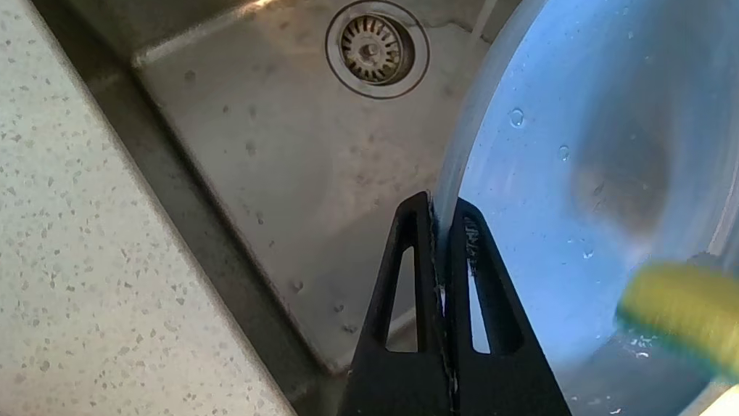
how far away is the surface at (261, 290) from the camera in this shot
Its depth is about 17.8in.
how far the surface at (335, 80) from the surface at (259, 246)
About 7.8in apart.
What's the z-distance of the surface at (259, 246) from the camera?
That's 18.3in.
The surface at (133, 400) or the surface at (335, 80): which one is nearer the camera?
Closer: the surface at (133, 400)
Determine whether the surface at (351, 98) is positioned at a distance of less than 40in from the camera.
yep
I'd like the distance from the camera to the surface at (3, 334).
Its depth is about 9.4in.
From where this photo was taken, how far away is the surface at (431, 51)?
I'd estimate 21.8in.
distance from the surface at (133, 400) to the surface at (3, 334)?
I'd say 2.8in.
